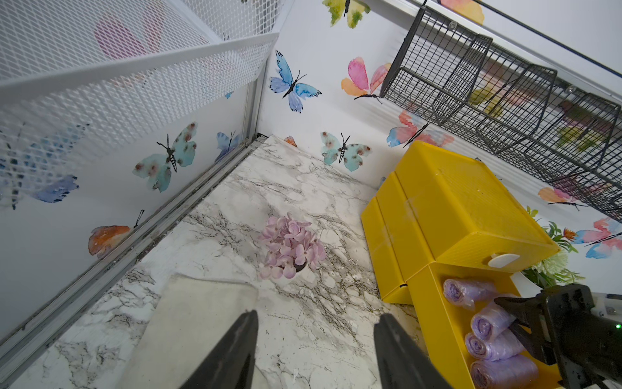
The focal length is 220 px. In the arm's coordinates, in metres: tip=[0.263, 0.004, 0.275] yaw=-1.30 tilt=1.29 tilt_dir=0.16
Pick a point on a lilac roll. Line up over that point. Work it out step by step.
Lilac roll: pixel (512, 373)
Spot straight below the gripper: below the image
Error right in the image ~ 0.347 m
Error up in the image ~ 0.024 m
Image right, in the arm's axes = (cos(yaw), sin(yaw)) = (cos(-1.30), sin(-1.30)) = (0.267, -0.964)
Image up, in the arm's axes = (-sin(yaw), cos(yaw)) = (0.964, 0.267)
Move = error right * image right + error up * image up = 0.347 * (0.267, -0.964) + 0.024 * (0.964, 0.267) = (0.116, -0.328) m
Target = tip + move = (0.263, 0.004) + (0.116, -0.328) = (0.379, -0.324) m
Length of the move = sqrt(0.116**2 + (-0.328)**2) = 0.348 m
Lined up already (within 0.02 m)? 0.348 >= 0.02, so no
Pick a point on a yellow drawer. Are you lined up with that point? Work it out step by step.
Yellow drawer: pixel (476, 224)
Spot straight below the gripper: below the image
Error right in the image ~ 0.238 m
Error up in the image ~ 0.147 m
Image right, in the arm's axes = (cos(yaw), sin(yaw)) = (cos(-1.30), sin(-1.30)) = (0.267, -0.964)
Image up, in the arm's axes = (-sin(yaw), cos(yaw)) = (0.964, 0.267)
Move = error right * image right + error up * image up = 0.238 * (0.267, -0.964) + 0.147 * (0.964, 0.267) = (0.205, -0.190) m
Target = tip + move = (0.263, 0.004) + (0.205, -0.190) = (0.468, -0.186) m
Length of the move = sqrt(0.205**2 + (-0.190)**2) = 0.280 m
Lined up (within 0.02 m)? 0.280 >= 0.02, so no
